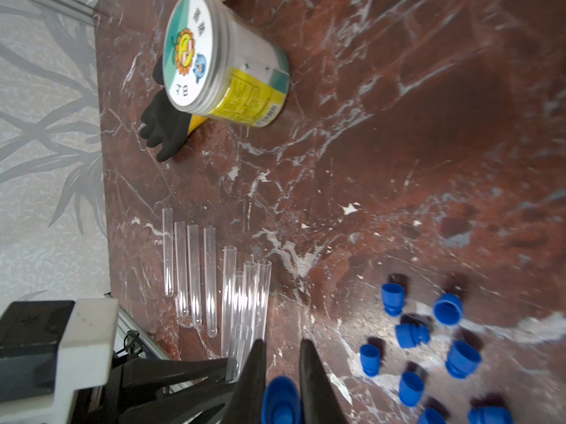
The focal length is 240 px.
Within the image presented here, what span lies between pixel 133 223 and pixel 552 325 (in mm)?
623

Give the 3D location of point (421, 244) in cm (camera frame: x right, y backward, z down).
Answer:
(10.0, -17.4, 2.2)

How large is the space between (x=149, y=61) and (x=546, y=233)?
54.1cm

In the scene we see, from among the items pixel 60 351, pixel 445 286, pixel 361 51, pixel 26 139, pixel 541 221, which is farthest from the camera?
pixel 26 139

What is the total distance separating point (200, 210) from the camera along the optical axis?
35.2 centimetres

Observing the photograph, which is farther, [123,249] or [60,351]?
[123,249]

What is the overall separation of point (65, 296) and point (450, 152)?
897mm

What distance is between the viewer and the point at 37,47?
0.560 meters

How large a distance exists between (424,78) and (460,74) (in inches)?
0.81

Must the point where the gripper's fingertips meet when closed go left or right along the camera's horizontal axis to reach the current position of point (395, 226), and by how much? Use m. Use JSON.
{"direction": "right", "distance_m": 0.087}

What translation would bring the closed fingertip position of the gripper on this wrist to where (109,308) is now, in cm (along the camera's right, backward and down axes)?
(-9.4, -3.3, -0.2)

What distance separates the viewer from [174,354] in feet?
1.460

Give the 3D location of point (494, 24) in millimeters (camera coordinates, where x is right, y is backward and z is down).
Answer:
(124, -141, -102)

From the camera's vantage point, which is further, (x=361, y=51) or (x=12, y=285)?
(x=12, y=285)

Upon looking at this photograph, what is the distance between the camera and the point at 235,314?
316 mm

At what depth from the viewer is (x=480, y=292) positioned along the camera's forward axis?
0.510 ft

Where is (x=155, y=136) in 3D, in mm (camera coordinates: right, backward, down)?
(-199, -371, -110)

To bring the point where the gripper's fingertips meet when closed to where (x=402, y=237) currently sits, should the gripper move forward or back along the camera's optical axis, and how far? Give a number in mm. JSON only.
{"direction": "forward", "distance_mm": 87}

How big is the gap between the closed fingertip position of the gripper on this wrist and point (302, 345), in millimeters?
10

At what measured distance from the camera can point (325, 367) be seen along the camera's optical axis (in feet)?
0.766

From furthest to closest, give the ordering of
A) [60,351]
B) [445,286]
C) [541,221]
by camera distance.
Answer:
[445,286]
[541,221]
[60,351]

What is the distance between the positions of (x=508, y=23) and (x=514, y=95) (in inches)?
1.50

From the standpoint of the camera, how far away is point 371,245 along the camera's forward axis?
0.646ft

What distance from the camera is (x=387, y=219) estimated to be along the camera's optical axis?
18.7cm

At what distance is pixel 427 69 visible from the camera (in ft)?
0.537

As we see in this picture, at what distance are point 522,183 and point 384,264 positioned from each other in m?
0.095

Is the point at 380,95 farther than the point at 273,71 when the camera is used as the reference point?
No
